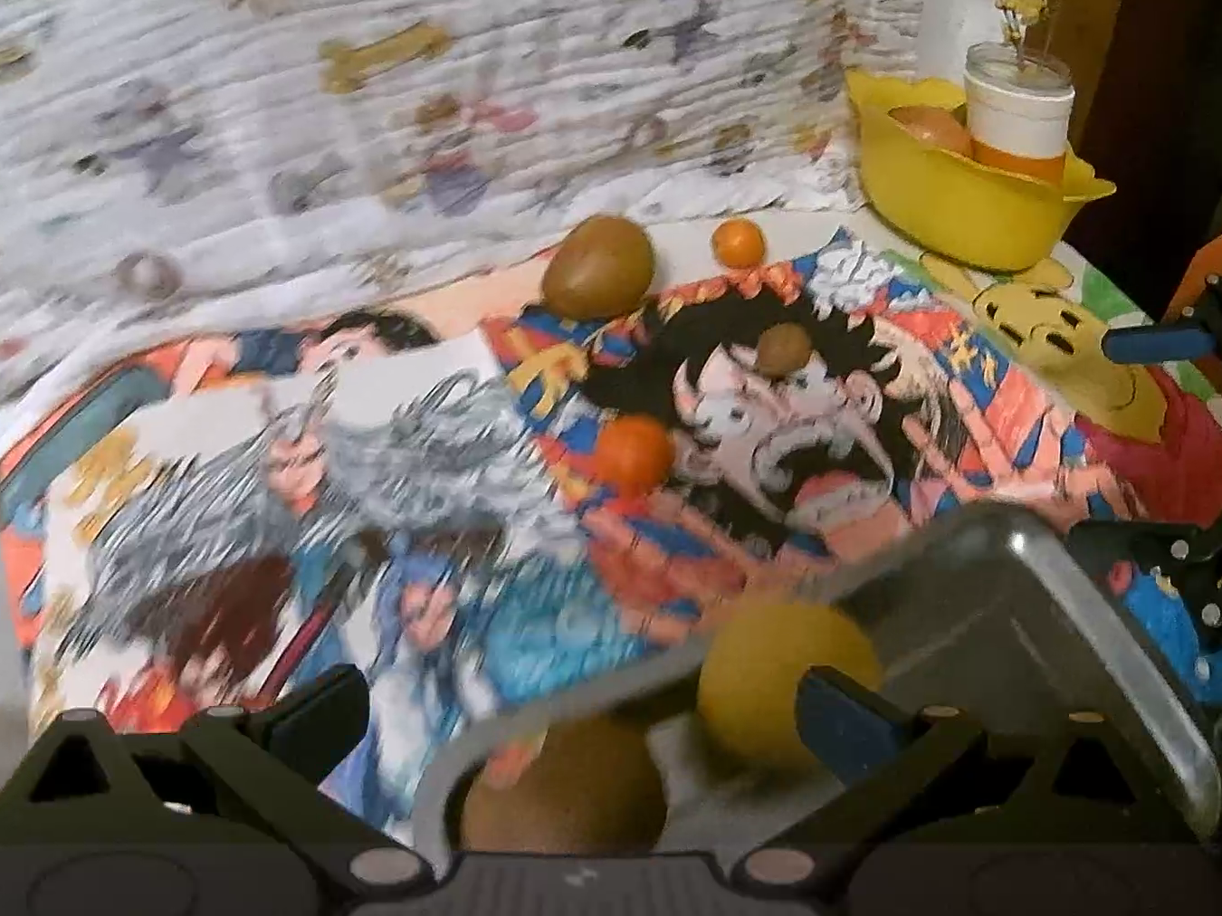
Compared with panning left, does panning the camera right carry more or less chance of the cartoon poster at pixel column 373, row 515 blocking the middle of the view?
less
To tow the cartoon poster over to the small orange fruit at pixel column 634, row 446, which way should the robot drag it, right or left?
right
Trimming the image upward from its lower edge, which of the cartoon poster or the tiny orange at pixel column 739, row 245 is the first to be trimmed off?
the cartoon poster
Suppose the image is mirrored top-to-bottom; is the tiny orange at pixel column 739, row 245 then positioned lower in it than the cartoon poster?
yes
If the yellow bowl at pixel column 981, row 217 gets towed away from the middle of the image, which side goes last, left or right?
left
